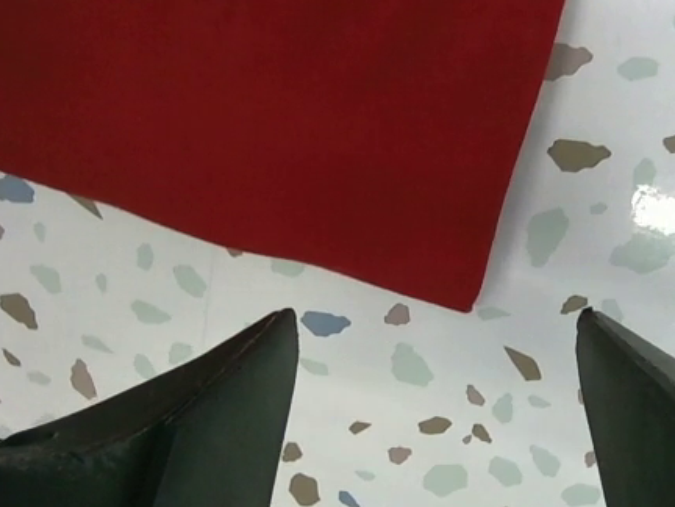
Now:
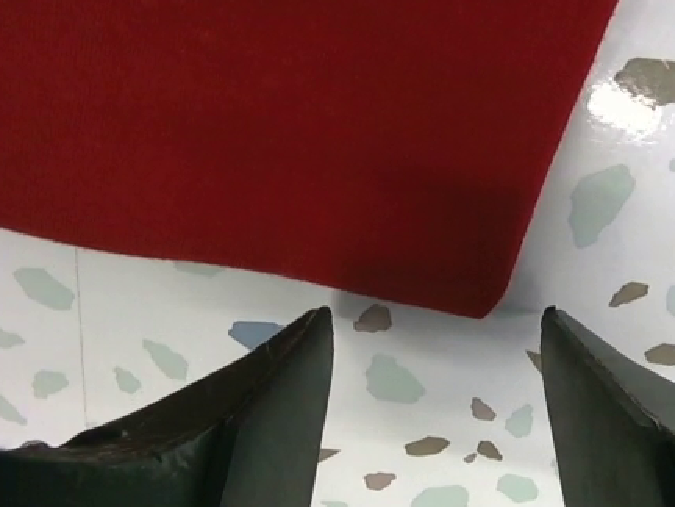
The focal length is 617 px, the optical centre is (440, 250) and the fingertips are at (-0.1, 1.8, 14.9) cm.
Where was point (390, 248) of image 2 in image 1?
[406, 257]
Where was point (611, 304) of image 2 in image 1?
[562, 311]
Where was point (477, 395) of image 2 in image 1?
[470, 382]
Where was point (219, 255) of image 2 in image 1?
[297, 253]
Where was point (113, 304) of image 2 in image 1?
[230, 294]
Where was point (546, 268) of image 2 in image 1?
[514, 280]
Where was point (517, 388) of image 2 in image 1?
[500, 378]
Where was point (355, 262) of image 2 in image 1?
[384, 265]
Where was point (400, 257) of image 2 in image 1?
[412, 264]
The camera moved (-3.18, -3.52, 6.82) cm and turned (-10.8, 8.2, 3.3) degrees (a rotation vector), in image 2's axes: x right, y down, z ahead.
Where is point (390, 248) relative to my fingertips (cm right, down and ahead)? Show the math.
Match in image 1: (406, 257)
Lens distortion: small
With the camera's turn undone = (406, 257) rotated by (10.8, -8.2, -3.3) degrees = (312, 143)
Shift in y = 143 - 248 = -105 px
Pixels from centre = 143 - 250 = -107 px
Depth = (focal length × move down - pixels from centre × move ahead) / shift = (617 × (-3.52) - (-107) × 6.82) / (-105) = (-2171.84 - (-729.74)) / (-105) = -1442.1 / (-105) = 13.7 cm
Right of the camera = (x - centre x) × depth / focal length = (390 - 440) × 13.7 / 617 = -1.1 cm
Down from the camera = (y - centre y) × depth / focal length = (248 - 250) × 13.7 / 617 = 0.0 cm
Offset = (right, down, depth) - fingertips = (-1.1, 0.0, 13.7) - (-0.1, 1.8, 14.9) = (-1.0, -1.8, -1.2) cm
Is that point where the fingertips would close? no
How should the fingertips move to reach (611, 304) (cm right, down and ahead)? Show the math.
Match in image 1: (562, 311)
Lens distortion: small
With the camera's turn undone = (562, 311) rotated by (10.8, -8.2, -3.3) degrees = (472, 190)
Shift in x = 472 - 611 = -139 px
Pixels from centre = 472 - 440 = 32 px
Depth = (focal length × move right - pixels from centre × move ahead) / shift = (617 × (-3.18) - 32 × 6.82) / (-139) = (-1962.06 - 218.24) / (-139) = -2180.3 / (-139) = 15.7 cm
Right of the camera = (x - centre x) × depth / focal length = (611 - 440) × 15.7 / 617 = 4.4 cm
Down from the camera = (y - centre y) × depth / focal length = (304 - 250) × 15.7 / 617 = 1.4 cm
Offset = (right, down, depth) - fingertips = (4.4, 1.4, 15.7) - (-0.1, 1.8, 14.9) = (4.5, -0.4, 0.8) cm
Is that point where the fingertips would close? maybe
